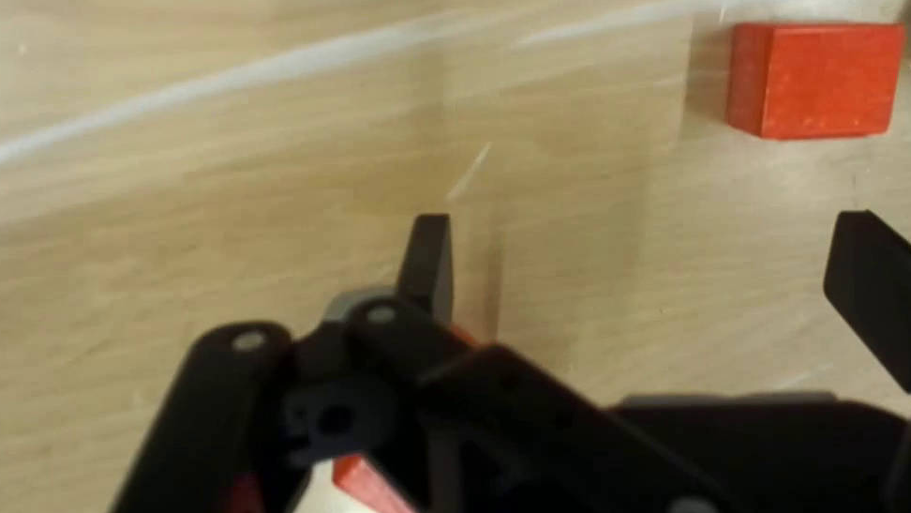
<question>How broad is the orange block at (814, 71)? Roughly is fine.</question>
<answer>1 inch</answer>
